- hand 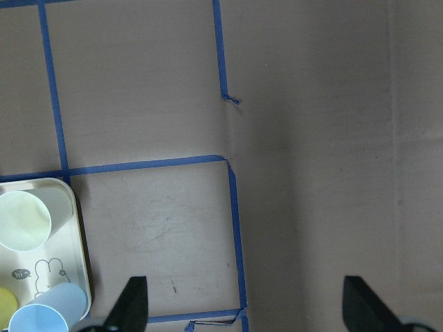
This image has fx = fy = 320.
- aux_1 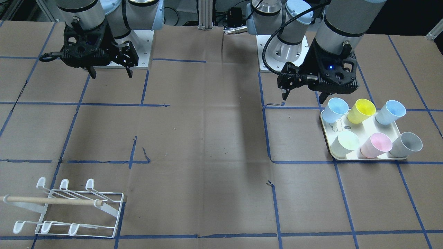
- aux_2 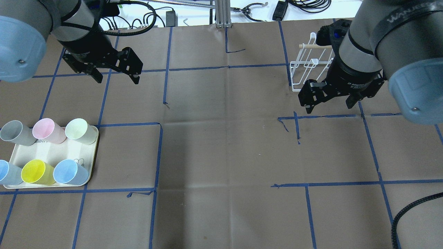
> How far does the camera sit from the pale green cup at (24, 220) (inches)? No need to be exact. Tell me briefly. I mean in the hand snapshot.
The camera is 18 inches from the pale green cup at (24, 220).
